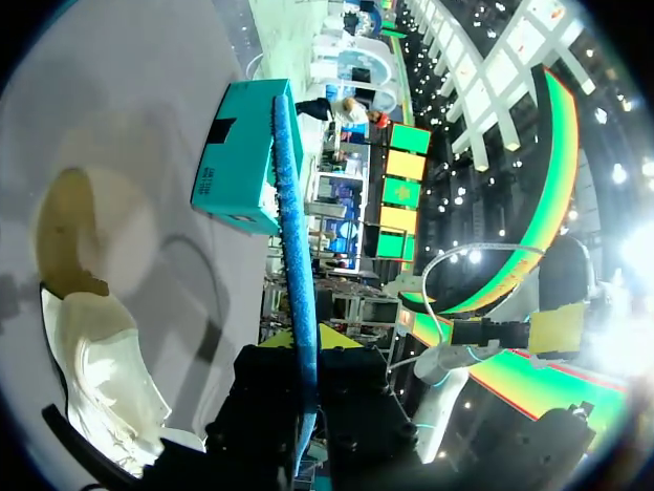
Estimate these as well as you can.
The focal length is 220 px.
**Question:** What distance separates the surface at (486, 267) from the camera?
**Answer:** About 13.7 ft

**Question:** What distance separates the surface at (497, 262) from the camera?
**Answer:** About 12.8 ft

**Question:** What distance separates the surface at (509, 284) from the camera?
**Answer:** About 10.9 ft

